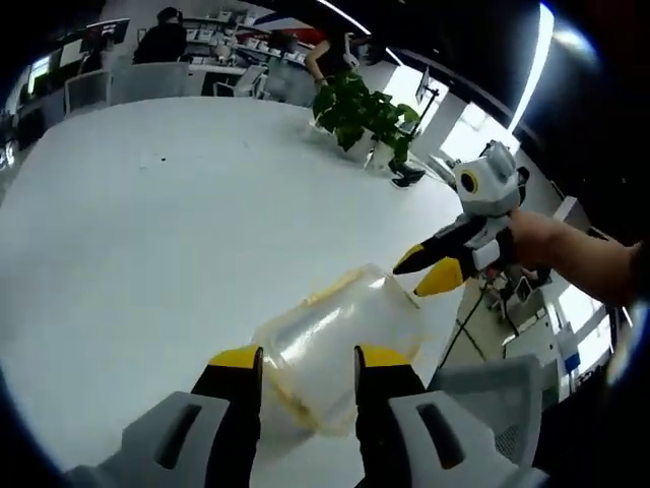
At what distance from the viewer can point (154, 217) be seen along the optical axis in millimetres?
241

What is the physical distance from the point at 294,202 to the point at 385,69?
21.586ft

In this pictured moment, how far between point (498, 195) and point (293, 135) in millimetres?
655

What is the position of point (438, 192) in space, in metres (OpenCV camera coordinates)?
(0.686, -0.304, 1.065)

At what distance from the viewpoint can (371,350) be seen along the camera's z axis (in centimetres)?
10.1

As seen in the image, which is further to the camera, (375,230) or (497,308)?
(497,308)

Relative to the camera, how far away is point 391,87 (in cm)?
453.8

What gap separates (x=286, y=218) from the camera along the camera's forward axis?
357 millimetres

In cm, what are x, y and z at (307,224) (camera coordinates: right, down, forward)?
(-1.9, -3.8, 36.9)

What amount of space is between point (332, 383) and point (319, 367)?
25mm

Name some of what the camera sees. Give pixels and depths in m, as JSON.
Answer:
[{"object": "container", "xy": [340, 351], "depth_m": 0.237}]

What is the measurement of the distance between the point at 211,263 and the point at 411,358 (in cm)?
30.9

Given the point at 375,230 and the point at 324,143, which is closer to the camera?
the point at 375,230

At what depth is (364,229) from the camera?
0.44m

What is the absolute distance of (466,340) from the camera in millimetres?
1561

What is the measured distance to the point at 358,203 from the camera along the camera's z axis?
0.50m

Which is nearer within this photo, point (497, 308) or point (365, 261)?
point (365, 261)

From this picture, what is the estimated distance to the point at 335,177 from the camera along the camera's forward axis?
1.798 feet
